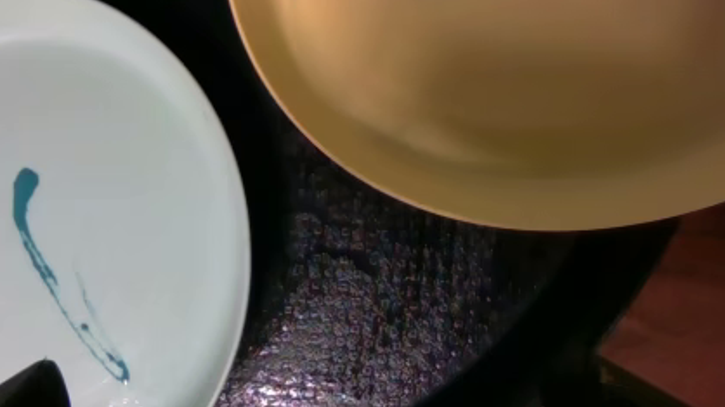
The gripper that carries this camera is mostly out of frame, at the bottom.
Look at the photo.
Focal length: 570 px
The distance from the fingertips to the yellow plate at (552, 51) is 11.7cm.
